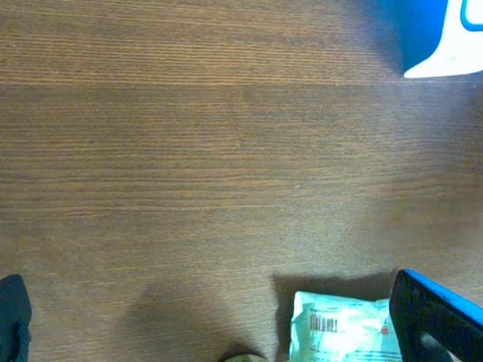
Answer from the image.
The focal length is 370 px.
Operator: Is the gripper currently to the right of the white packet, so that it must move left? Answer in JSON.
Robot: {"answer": false}
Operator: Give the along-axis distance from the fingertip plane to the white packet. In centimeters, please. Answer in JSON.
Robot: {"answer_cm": 14.1}
